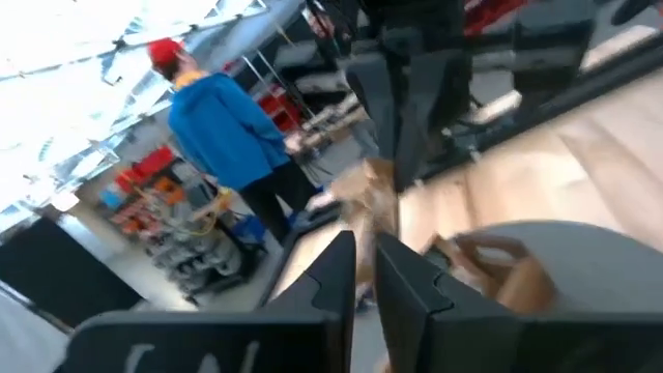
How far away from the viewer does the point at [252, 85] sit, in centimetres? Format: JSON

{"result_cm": 491.2}

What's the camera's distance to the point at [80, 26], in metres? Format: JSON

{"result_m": 3.752}

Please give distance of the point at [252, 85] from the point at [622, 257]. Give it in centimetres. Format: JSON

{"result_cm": 510.3}

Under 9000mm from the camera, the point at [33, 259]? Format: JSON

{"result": true}

